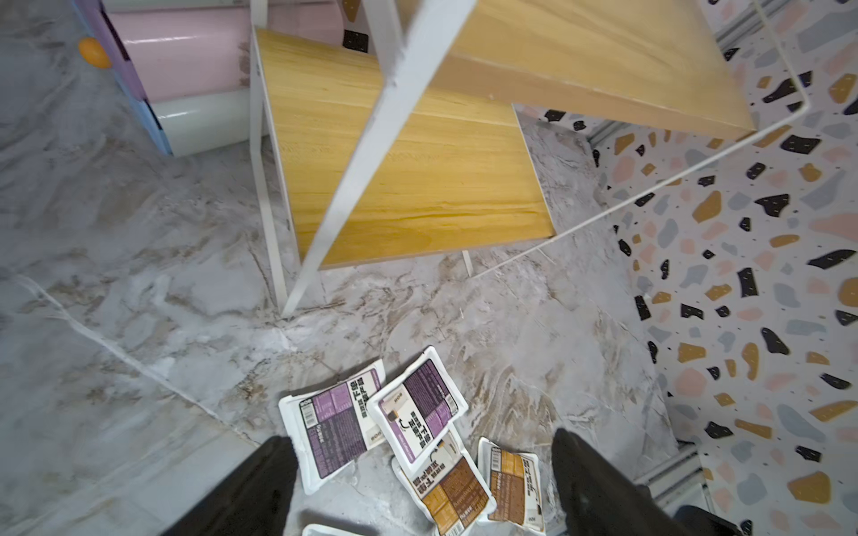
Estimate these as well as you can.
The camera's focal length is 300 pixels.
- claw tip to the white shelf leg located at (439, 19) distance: 110 mm
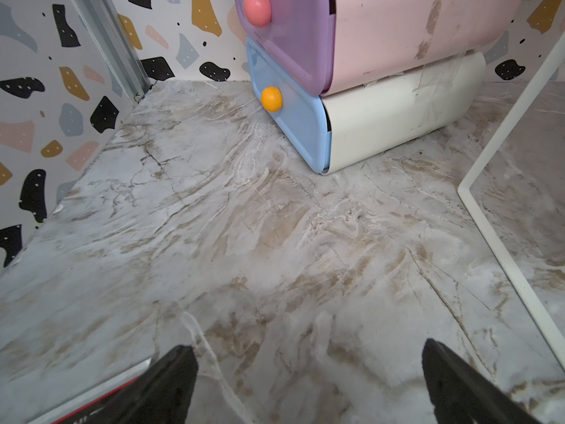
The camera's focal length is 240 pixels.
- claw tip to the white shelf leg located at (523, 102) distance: 213 mm
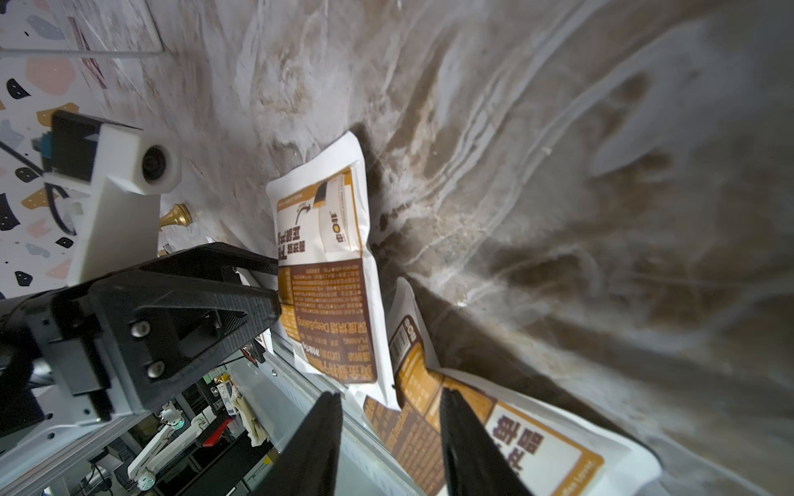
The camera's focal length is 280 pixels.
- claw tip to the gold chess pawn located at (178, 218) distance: 380 mm
